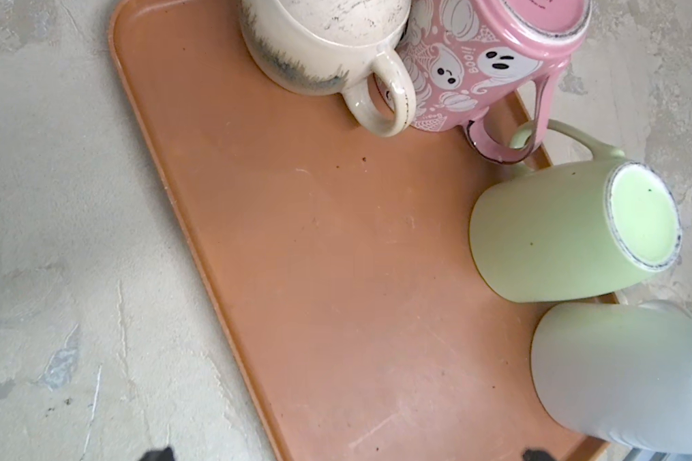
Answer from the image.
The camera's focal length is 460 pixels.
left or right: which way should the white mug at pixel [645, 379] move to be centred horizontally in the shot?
Left.
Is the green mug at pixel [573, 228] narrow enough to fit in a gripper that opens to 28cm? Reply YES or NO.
YES.
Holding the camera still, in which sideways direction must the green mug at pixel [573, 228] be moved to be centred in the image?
Left.
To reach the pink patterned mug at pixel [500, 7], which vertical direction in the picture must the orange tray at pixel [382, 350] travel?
Up.
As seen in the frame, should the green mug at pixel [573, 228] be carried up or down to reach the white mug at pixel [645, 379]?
Down.
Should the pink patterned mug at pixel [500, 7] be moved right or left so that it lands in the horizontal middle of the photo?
Left.
